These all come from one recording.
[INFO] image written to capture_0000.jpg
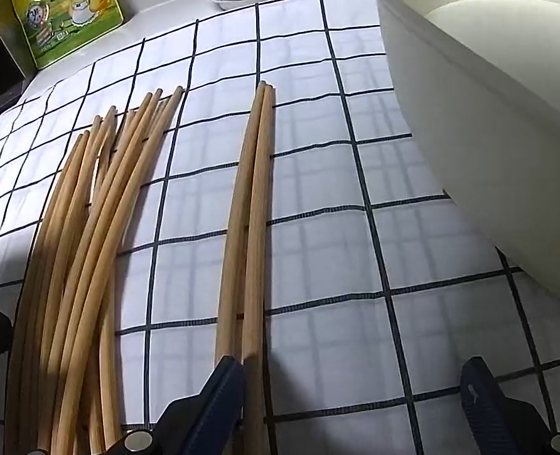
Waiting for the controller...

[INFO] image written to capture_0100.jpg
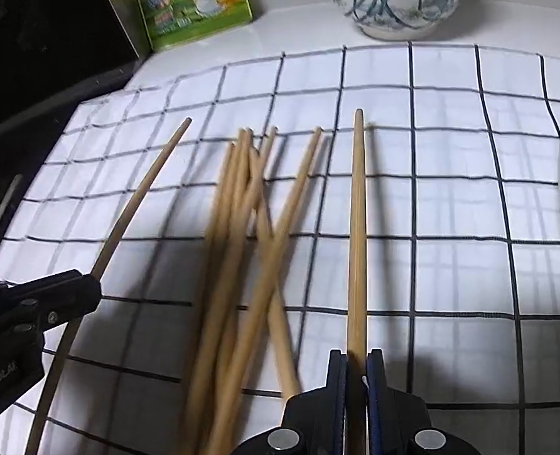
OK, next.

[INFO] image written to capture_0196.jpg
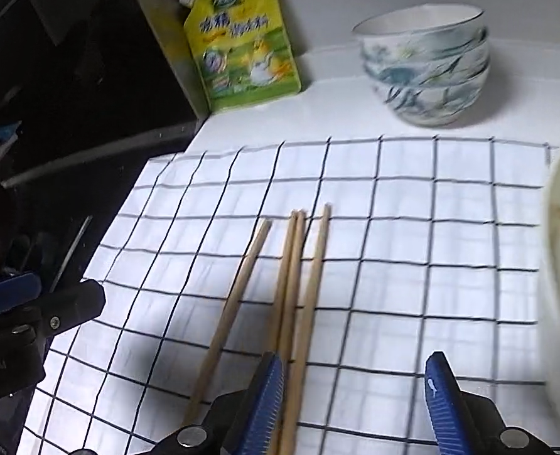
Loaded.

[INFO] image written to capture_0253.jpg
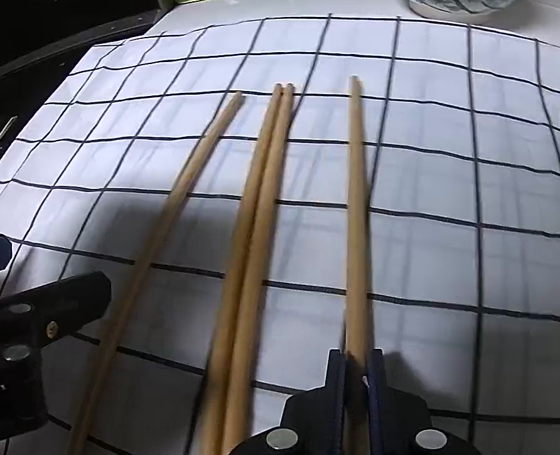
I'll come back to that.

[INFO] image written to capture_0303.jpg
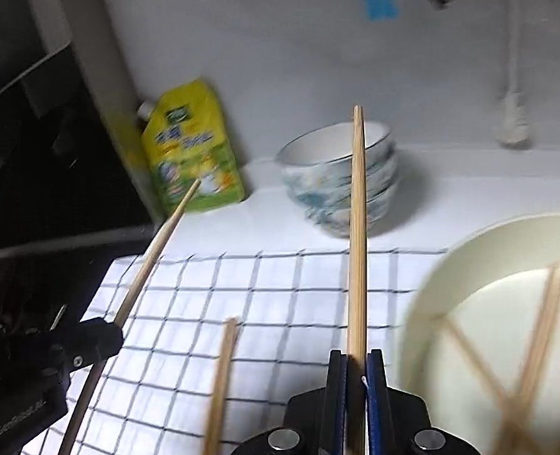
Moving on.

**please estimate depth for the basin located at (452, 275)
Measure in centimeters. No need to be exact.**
about 26 cm

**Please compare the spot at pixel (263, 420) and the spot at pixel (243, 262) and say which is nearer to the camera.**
the spot at pixel (263, 420)

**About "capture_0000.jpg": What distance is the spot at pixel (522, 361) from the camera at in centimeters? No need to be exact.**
about 11 cm

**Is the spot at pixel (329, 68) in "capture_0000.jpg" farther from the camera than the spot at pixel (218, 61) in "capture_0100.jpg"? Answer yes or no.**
no

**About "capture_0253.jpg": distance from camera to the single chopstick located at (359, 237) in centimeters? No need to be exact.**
about 15 cm

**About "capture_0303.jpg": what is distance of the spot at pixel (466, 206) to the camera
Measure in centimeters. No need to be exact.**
about 41 cm

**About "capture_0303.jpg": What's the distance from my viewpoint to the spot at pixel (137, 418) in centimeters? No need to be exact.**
about 32 cm

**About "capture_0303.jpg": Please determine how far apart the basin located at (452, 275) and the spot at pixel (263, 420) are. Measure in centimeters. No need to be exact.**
about 19 cm

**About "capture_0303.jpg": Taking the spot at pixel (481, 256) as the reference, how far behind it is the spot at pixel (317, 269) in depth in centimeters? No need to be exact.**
about 11 cm

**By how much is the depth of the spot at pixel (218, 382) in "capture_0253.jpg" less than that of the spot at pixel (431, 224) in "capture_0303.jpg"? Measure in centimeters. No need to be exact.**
28 cm

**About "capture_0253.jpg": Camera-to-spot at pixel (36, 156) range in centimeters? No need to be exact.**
about 24 cm

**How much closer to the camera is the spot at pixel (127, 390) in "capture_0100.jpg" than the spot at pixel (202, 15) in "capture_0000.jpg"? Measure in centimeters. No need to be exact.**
15 cm

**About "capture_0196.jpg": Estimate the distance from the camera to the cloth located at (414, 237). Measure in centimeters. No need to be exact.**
about 26 cm

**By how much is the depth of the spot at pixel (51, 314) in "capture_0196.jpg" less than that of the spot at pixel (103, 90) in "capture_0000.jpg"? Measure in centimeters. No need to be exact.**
12 cm

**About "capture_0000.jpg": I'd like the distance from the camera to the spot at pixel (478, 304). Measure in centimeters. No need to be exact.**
about 12 cm

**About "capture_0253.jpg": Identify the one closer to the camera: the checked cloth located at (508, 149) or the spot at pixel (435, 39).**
the checked cloth located at (508, 149)

